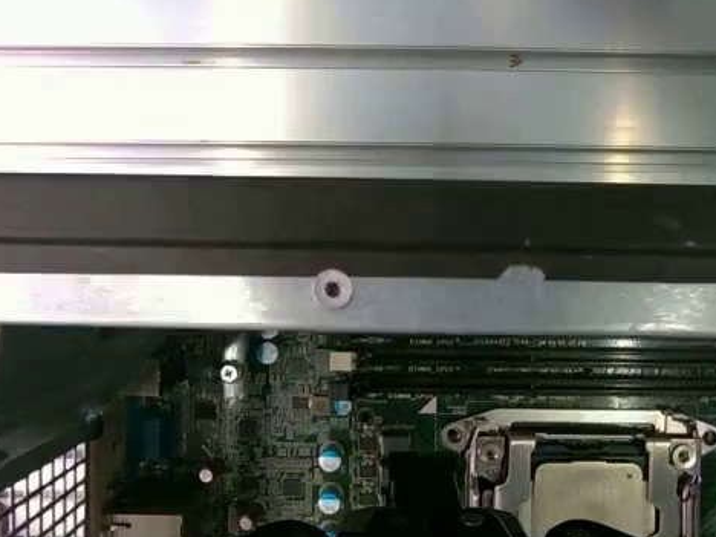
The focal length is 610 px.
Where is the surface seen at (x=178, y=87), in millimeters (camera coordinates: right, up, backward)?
(-75, 75, -252)

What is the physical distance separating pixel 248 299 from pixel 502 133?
20.0 cm

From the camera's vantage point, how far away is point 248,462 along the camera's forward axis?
22.5cm

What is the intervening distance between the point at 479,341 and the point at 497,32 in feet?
0.422

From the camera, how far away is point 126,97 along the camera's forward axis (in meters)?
0.253

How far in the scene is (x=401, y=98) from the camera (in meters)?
0.252

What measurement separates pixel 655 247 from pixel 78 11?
0.257 meters

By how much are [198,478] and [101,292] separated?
16.4 centimetres

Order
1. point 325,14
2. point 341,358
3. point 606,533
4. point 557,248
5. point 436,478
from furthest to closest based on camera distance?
point 325,14
point 341,358
point 436,478
point 606,533
point 557,248

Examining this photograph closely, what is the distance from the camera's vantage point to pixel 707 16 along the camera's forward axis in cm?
24.3

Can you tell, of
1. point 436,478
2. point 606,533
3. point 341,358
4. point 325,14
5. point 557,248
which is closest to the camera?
point 557,248

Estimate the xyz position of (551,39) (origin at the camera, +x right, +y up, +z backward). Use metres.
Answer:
(0.081, 0.096, -0.247)

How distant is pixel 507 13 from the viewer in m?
0.246

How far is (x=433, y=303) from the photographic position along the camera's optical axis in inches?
2.90

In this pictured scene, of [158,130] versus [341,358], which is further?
[158,130]

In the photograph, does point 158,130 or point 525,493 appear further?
point 158,130

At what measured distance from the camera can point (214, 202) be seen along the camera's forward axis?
0.243ft

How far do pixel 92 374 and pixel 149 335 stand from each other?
2.3 centimetres

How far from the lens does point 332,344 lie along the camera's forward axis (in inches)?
8.30

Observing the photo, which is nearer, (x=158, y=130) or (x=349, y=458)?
(x=349, y=458)

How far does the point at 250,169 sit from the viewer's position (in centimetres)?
25.3

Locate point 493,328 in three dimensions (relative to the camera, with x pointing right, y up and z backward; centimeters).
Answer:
(1.6, -0.7, -7.4)
